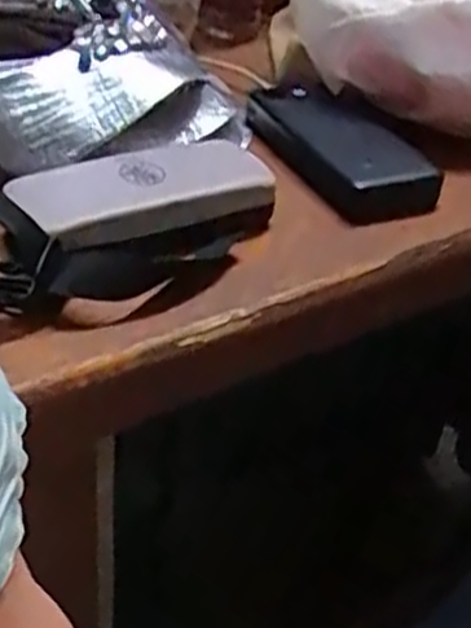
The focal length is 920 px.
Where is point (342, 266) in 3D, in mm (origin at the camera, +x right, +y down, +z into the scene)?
(62, -28, 537)

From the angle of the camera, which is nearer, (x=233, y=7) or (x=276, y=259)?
(x=276, y=259)

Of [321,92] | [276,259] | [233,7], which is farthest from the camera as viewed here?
[233,7]

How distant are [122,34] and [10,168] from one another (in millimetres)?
111

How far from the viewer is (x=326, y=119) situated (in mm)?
650

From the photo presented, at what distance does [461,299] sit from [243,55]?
0.305 m

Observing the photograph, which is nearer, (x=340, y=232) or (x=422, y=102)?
(x=340, y=232)

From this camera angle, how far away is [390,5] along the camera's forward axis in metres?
0.625

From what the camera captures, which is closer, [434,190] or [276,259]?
[276,259]

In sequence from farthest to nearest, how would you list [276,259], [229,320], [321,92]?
[321,92] → [276,259] → [229,320]

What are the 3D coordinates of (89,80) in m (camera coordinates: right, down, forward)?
(-0.086, -0.137, 0.550)

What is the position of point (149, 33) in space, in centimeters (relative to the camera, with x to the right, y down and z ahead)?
(-5.4, -17.5, 58.1)

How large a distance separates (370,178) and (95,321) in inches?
8.43

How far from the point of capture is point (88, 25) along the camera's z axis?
1.818 ft

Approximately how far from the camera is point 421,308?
2.096 feet

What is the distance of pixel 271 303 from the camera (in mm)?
504

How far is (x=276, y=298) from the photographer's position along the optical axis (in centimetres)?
50.7

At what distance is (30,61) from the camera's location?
0.543 metres

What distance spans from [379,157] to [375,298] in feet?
0.305

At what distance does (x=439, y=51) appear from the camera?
2.006 feet

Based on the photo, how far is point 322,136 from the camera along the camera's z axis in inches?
24.82

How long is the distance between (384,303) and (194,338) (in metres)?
0.173

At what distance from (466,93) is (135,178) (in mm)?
238
